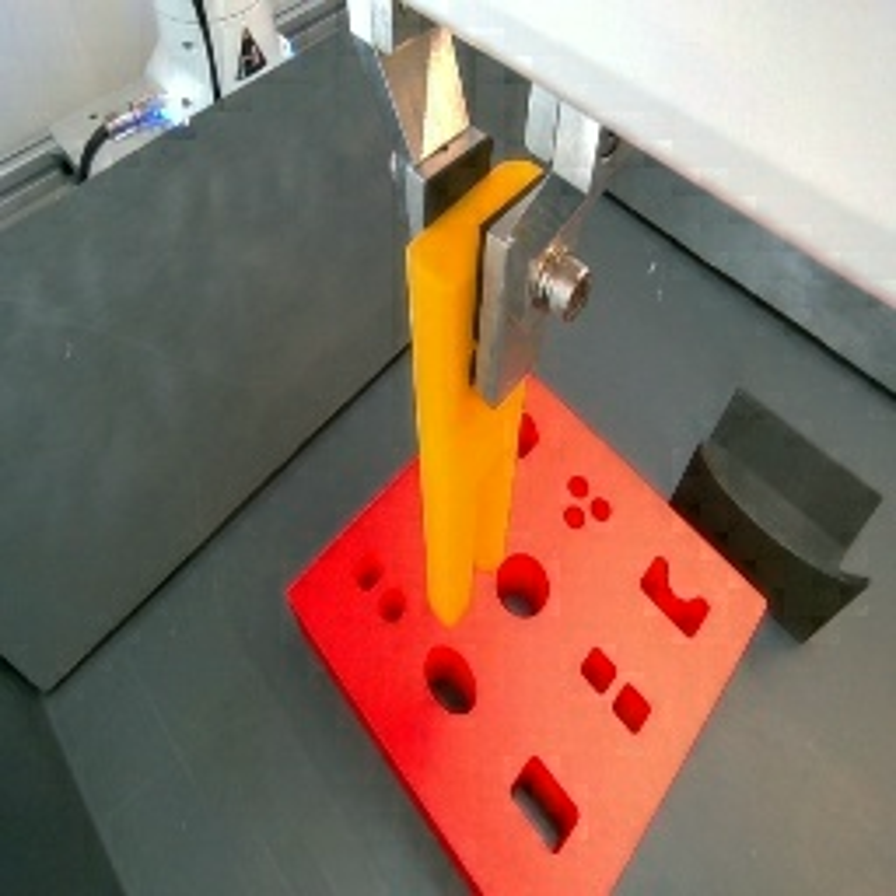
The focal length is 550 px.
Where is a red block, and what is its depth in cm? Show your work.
Position in the image: (540, 736)
Opposite edges: (404, 783), (674, 513)
Span in pixels = √((674 − 404)² + (783 − 513)²) = 382 px
Actual span ≈ 23.0 cm
Distance from the camera = focal length × actual span ÷ span in pixels = 550 × 23.0 ÷ 382 = 33.1 cm
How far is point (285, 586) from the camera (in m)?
0.422
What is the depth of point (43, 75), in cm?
67.9
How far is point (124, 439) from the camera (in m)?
0.397
